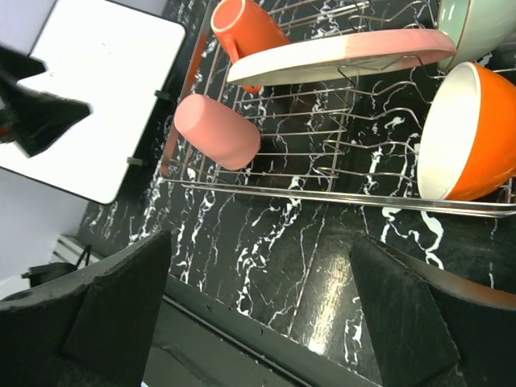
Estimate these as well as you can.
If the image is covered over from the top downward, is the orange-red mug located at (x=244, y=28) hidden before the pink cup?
yes
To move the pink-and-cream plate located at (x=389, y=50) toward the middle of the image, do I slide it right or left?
left
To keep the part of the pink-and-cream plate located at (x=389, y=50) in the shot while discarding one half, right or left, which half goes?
left
